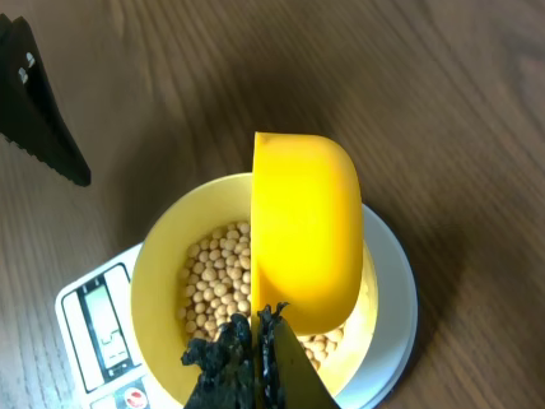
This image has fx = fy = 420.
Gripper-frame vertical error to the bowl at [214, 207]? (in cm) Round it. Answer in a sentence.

The TCP, moving up or down in the tool frame to center on the bowl at [214, 207], needs to go 2 cm down.

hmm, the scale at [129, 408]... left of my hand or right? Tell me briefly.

Left, that's it.

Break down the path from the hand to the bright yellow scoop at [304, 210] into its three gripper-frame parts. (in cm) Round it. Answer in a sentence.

You'd move 2 cm right, 2 cm up and 3 cm forward.

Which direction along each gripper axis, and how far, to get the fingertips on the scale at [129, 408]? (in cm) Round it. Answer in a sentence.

The hand-frame displacement from the fingertips to the scale at [129, 408] is 7 cm left, 14 cm down and 10 cm forward.

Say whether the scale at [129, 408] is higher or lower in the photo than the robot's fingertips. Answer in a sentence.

In the photo, the scale at [129, 408] appears lower than the robot's fingertips.

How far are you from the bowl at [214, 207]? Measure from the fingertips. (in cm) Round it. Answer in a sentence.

The bowl at [214, 207] is 14 cm away.

